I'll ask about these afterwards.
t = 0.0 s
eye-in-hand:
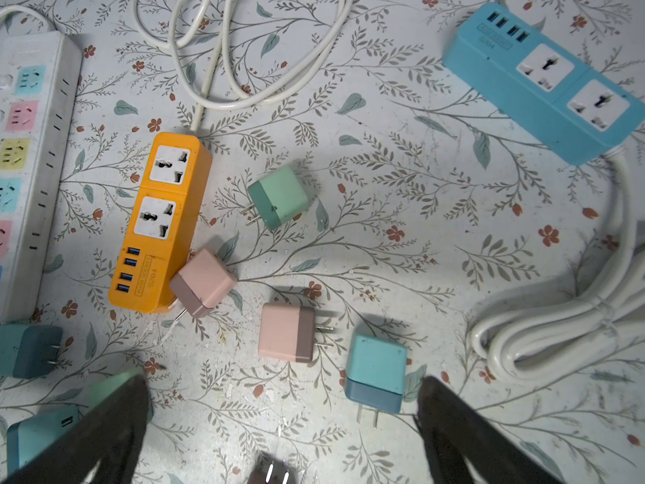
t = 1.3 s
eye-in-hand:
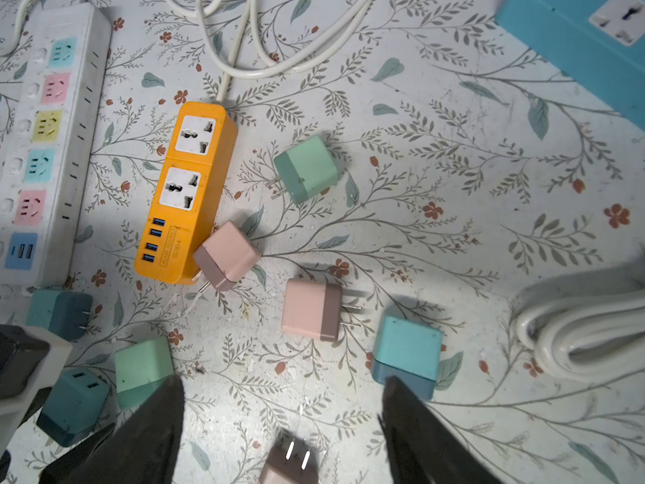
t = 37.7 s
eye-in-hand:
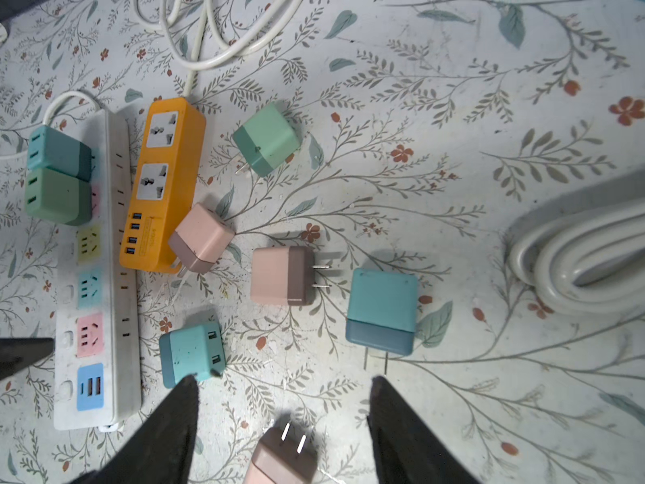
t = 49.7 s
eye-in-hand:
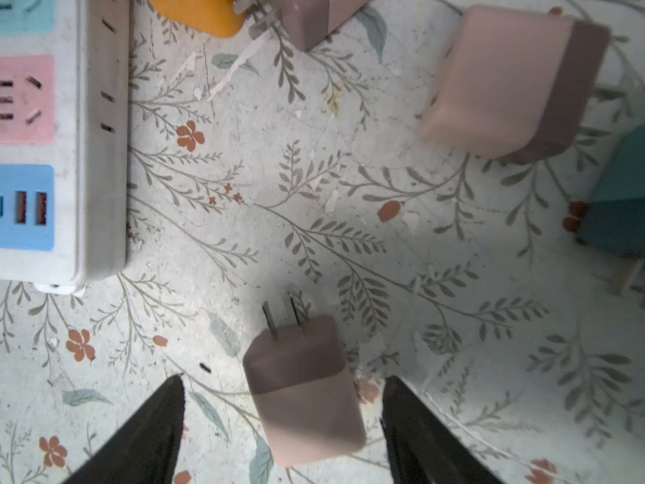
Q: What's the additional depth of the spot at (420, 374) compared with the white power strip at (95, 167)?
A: About 1.2 inches.
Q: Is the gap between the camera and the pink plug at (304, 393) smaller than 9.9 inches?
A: yes
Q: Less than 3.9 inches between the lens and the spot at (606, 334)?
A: no
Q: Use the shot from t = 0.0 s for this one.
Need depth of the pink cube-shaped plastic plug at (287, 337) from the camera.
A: Its depth is about 8.6 inches.
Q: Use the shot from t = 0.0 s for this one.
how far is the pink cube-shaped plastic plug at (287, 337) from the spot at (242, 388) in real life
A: Around 2.6 inches.
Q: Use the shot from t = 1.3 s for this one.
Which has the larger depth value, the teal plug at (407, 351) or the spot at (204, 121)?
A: The spot at (204, 121), by depth.
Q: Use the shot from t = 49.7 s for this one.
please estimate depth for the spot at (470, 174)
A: Roughly 5.1 inches from the viewpoint.
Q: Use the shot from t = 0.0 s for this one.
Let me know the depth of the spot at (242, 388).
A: Depth: 9.3 inches.
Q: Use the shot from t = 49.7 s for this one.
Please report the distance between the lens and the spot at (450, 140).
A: 4.6 inches or so.
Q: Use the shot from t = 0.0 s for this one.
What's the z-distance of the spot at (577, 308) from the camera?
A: Around 9.1 inches.
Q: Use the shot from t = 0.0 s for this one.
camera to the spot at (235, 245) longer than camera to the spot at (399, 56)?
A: no
